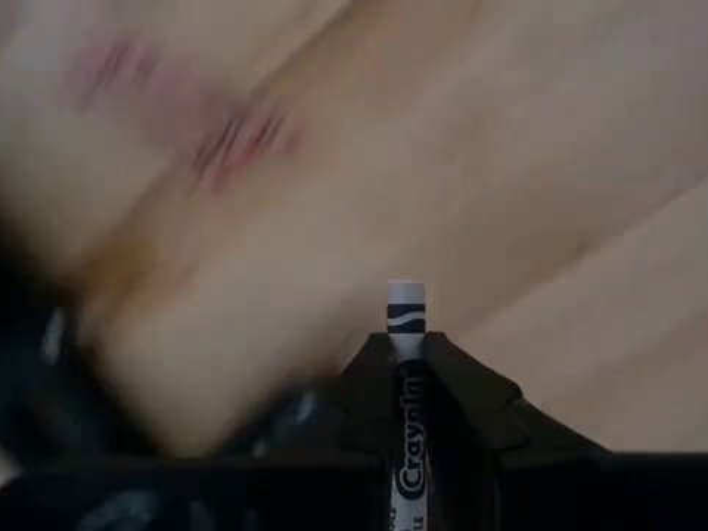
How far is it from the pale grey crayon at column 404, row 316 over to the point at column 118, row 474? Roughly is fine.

66 mm

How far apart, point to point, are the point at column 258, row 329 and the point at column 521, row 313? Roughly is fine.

123 mm

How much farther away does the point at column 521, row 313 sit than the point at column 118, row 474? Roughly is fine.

172 mm

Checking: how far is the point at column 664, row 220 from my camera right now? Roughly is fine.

185 mm

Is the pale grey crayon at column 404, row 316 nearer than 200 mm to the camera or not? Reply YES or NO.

YES

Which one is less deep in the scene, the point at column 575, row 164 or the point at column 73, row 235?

the point at column 575, row 164

